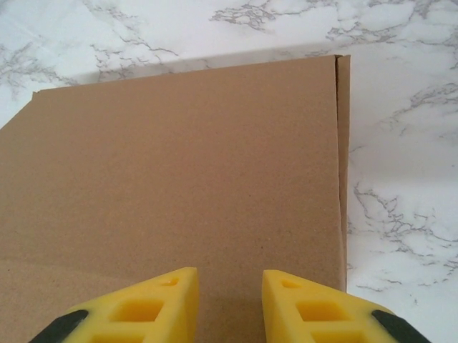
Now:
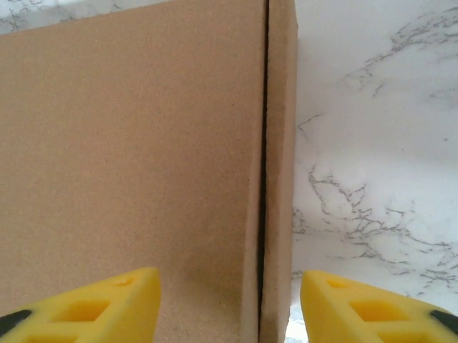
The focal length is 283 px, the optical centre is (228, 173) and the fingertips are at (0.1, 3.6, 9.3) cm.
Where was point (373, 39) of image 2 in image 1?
[398, 99]
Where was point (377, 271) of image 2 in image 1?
[410, 263]
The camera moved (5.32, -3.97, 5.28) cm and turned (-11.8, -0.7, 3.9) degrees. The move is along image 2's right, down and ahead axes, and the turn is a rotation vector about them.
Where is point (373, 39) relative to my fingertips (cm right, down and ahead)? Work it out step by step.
In image 1: (398, 99)
Lens distortion: small
Without the rotation = (398, 99) rotated by (11.8, 0.7, -3.9) degrees = (410, 18)
Disparity in x = 410 − 373 = 37 px
Pixels from centre = 410 − 228 = 182 px
Depth = (focal length × move right − pixels from centre × move ahead) / disparity = (283 × 5.32 − 182 × 5.28) / 37 = (1505.56 − 960.96) / 37 = 544.6 / 37 = 14.7 cm
Right of the camera = (x − centre x) × depth / focal length = (373 − 228) × 14.7 / 283 = 7.5 cm
Down from the camera = (y − centre y) × depth / focal length = (39 − 173) × 14.7 / 283 = -7.0 cm
Offset = (right, down, depth) − fingertips = (7.5, -7.0, 14.7) − (0.1, 3.6, 9.3) = (7.4, -10.6, 5.4) cm
Between the fingers? no
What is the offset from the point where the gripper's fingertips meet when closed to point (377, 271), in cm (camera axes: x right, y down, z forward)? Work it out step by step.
In image 1: (410, 263)
Lens distortion: small
Without the rotation = (410, 263) rotated by (11.8, 0.7, -3.9) degrees = (411, 190)
Disparity in y = 190 − 271 = -81 px
Pixels from centre = 190 − 173 = 17 px
Depth = (focal length × move down − pixels from centre × move ahead) / disparity = (283 × (-3.97) − 17 × 5.28) / (-81) = (-1123.51 − 89.76) / (-81) = -1213.27 / (-81) = 15.0 cm
Right of the camera = (x − centre x) × depth / focal length = (377 − 228) × 15.0 / 283 = 7.9 cm
Down from the camera = (y − centre y) × depth / focal length = (271 − 173) × 15.0 / 283 = 5.2 cm
Offset = (right, down, depth) − fingertips = (7.9, 5.2, 15.0) − (0.1, 3.6, 9.3) = (7.8, 1.6, 5.7) cm
Between the fingers? no
